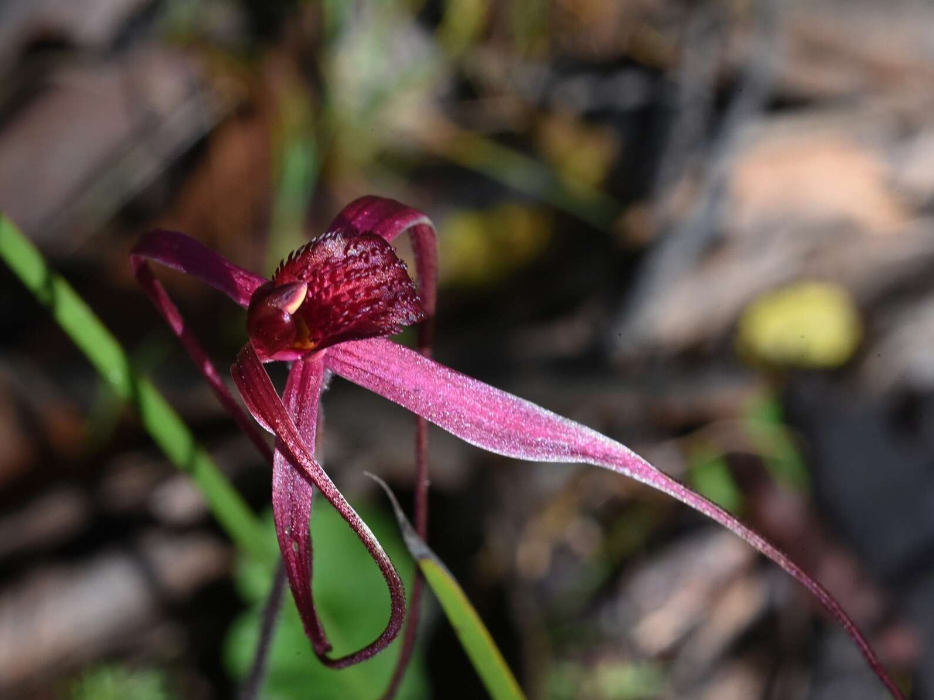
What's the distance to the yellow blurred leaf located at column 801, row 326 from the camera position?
about 182 millimeters
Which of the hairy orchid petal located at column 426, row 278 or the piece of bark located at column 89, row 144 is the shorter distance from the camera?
the hairy orchid petal
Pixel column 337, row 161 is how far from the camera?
about 183 millimeters
